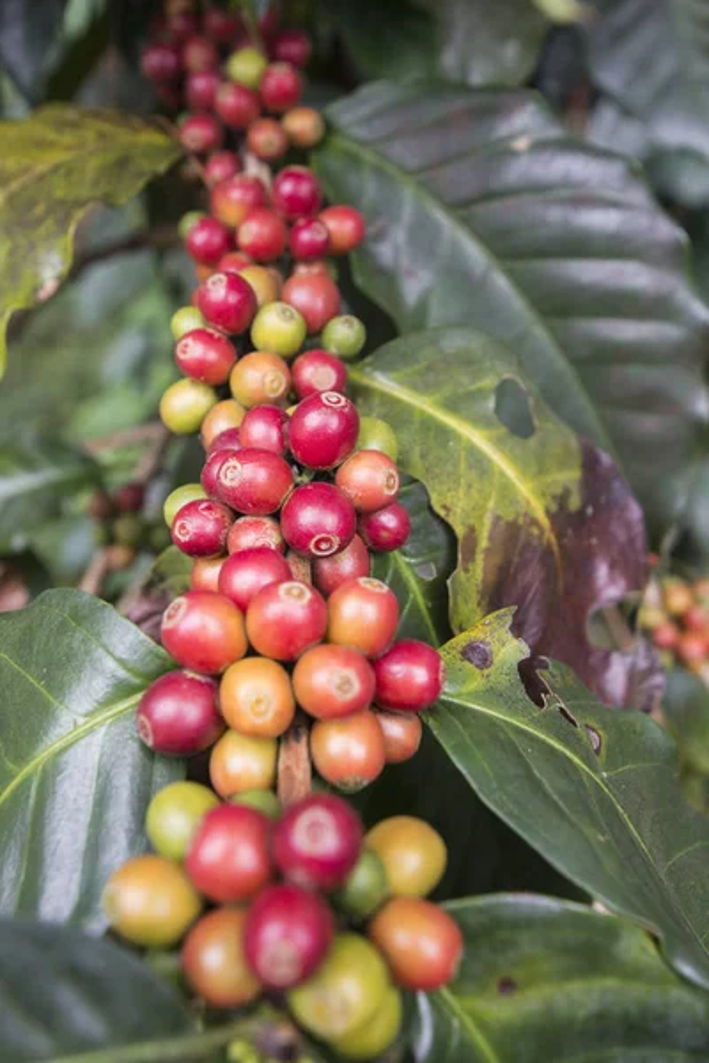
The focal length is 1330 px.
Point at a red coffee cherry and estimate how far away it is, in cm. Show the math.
Position in the image: (288, 934)
Endpoints: (273, 989), (298, 886)
Size in the image = √((298 - 273)² + (989 - 886)²) = 106 px
Real size ≈ 1.4 cm
Distance = focal length × real size / size in the image = 1330 × 1.4 / 106 = 17.6 cm
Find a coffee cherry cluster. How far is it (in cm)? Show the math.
Position in the image: (291, 907)
Endpoints: (128, 861), (458, 961)
Size in the image = √((458 - 128)² + (961 - 861)²) = 345 px
Real size ≈ 4.8 cm
Distance = focal length × real size / size in the image = 1330 × 4.8 / 345 = 18.5 cm
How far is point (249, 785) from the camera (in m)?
0.206
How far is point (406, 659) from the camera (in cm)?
21.7
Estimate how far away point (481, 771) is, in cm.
21.7
